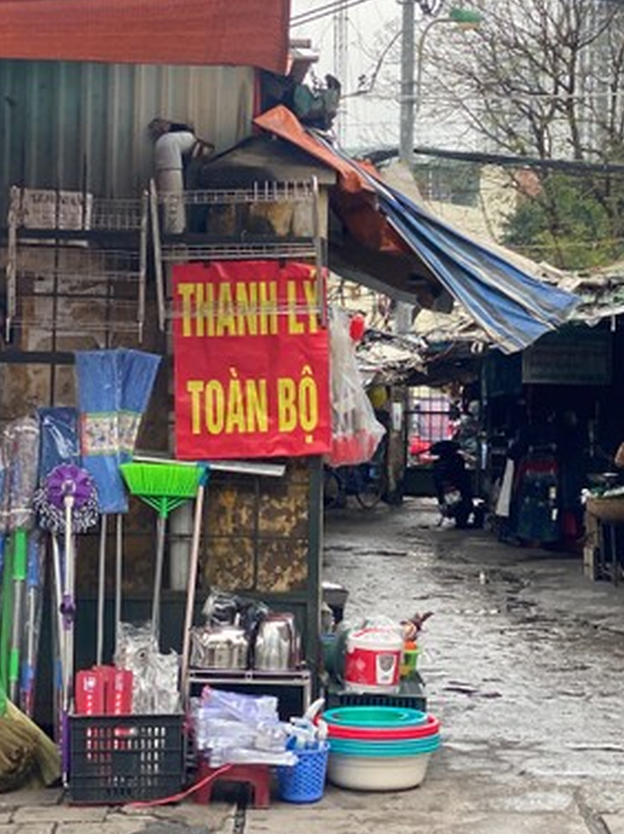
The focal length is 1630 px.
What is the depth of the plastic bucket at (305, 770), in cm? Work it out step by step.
Endpoints: (302, 747), (302, 804)
Actual size ≈ 28.3 cm
Apparent size = 804 − 747 = 57 px
Distance from the camera = focal length × actual size / apparent size = 1630 × 28.3 / 57 = 809.3 cm
